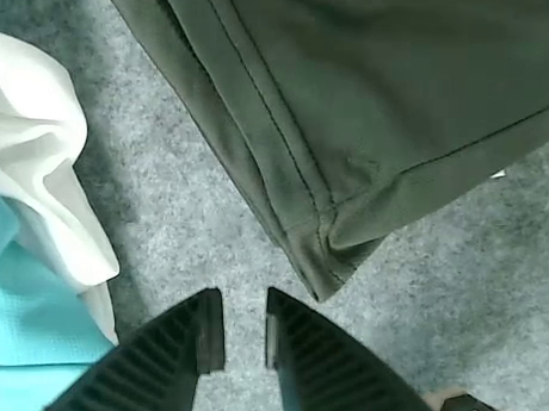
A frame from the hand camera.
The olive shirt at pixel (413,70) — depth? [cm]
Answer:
18.7 centimetres
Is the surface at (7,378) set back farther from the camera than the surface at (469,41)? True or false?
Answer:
false
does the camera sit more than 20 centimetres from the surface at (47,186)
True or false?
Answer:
false
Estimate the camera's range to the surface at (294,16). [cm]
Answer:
17.8 centimetres
